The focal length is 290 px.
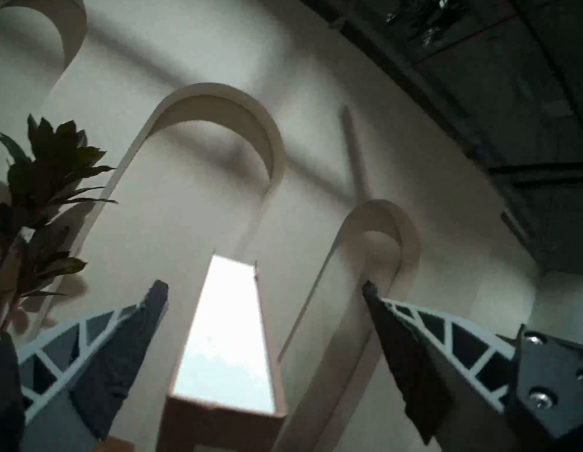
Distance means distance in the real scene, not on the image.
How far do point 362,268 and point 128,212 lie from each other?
1.658 metres

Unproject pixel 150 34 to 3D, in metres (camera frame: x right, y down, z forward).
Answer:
(-0.739, -1.019, 1.326)

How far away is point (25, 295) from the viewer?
108.8 cm

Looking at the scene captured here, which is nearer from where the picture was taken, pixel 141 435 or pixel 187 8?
pixel 187 8

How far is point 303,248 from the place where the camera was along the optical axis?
1744 mm

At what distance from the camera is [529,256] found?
3.350 m

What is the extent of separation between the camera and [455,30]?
3.014 m

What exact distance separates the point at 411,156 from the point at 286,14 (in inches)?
51.67

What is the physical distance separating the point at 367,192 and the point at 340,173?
0.796 ft

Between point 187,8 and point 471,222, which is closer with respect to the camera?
point 187,8

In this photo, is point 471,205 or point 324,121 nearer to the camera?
point 324,121

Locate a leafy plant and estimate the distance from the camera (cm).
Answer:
(41, 194), 98.3 cm

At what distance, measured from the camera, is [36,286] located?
1.084 m

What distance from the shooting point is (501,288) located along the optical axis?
3068mm

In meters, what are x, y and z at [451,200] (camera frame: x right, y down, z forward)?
(1.329, -0.204, 2.324)

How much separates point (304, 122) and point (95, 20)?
1.287 m

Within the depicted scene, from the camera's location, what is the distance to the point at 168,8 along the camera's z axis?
1.357 m

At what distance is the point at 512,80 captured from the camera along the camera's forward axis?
129.07 inches
